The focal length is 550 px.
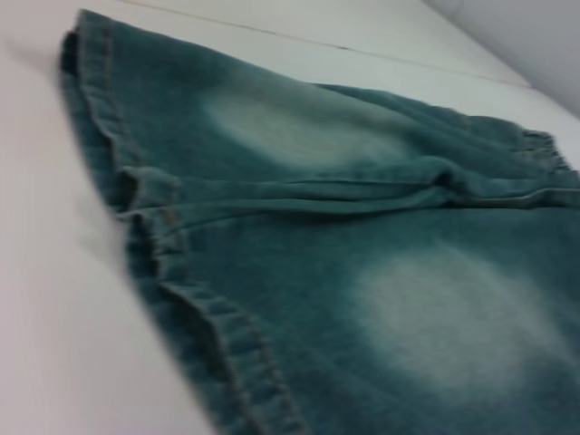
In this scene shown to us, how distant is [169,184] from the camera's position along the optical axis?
0.264 metres

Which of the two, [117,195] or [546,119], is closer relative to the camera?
[117,195]

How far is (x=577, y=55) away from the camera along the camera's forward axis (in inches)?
36.89

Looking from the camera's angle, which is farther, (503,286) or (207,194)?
(503,286)

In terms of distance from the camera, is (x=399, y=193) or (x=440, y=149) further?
(x=440, y=149)

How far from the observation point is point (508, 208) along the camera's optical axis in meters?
0.452

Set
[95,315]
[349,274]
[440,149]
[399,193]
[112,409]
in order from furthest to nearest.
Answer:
[440,149] → [399,193] → [349,274] → [95,315] → [112,409]

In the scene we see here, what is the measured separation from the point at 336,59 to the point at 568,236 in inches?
11.62

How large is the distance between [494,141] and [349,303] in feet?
1.133

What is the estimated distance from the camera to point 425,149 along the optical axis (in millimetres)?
467

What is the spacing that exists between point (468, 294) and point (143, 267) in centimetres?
19.9

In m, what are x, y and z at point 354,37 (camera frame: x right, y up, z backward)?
(0.088, 0.230, -0.696)

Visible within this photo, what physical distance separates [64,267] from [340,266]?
143mm

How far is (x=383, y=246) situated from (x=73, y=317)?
19.0 cm

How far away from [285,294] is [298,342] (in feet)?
0.093

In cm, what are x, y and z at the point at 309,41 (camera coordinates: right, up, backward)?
(2.7, 19.7, -60.7)

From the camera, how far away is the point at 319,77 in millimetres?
535

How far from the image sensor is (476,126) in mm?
552

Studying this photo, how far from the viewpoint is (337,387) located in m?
0.238

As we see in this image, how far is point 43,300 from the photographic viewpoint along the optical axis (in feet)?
0.704

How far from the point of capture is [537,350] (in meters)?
0.321

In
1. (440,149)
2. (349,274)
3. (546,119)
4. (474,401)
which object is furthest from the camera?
(546,119)

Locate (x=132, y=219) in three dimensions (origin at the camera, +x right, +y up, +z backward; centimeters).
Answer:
(-7.1, 0.0, -25.9)
